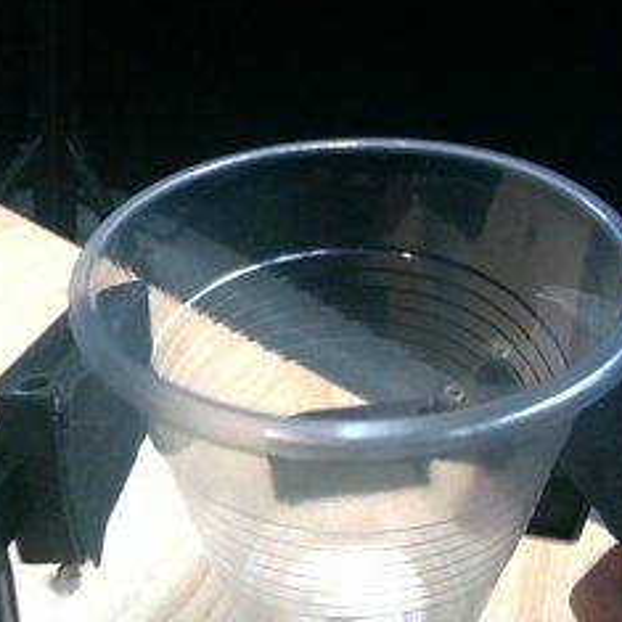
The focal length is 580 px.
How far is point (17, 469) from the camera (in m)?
0.073
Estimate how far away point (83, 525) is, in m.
0.079
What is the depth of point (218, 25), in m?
1.085
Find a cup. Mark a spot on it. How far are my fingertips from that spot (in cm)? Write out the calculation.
Where the fingertips would meet: pixel (340, 338), depth ≈ 11.2 cm
Cup: pixel (363, 303), depth ≈ 13.7 cm
Forward = object depth - fingertip depth = 13.7 - 11.2 = 2.5 cm
Right of the fingertips ≈ 0.8 cm
Down from the fingertips ≈ -0.7 cm
Total distance = √(forward² + right² + down²) = √(2.5² + 0.8² + (-0.7)²) = 2.7 cm
